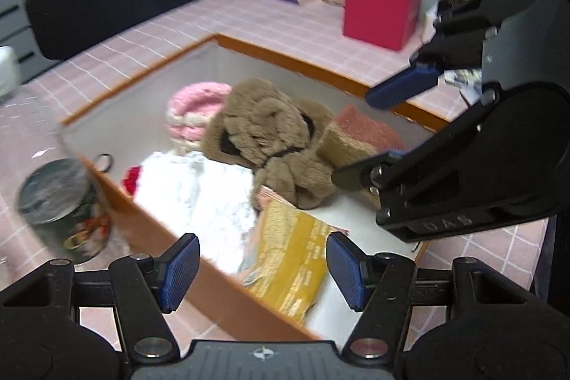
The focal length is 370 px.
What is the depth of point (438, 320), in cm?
25.5
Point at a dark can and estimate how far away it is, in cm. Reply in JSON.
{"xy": [59, 203], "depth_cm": 20.3}
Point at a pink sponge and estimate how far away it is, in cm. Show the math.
Location: (193, 105)
Edges: (170, 99), (209, 121)
Span in the image = sqrt((209 - 170)^2 + (121 - 99)^2) = 45 px
True span: about 4.6 cm
Distance = focal length * true span / span in the image = 370 * 4.6 / 45 = 37.8 cm
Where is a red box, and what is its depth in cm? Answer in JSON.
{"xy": [382, 7], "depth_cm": 54.7}
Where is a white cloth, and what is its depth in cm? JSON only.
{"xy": [196, 194], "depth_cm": 30.4}
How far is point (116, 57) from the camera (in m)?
0.594
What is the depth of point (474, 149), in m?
0.110
